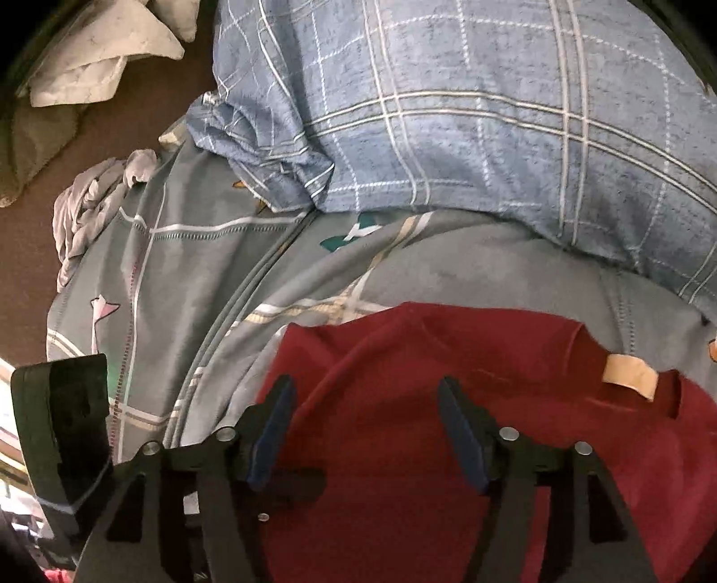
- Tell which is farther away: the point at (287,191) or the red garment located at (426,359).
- the point at (287,191)
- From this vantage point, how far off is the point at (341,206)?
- 28.9 cm
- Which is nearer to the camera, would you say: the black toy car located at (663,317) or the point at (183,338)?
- not visible
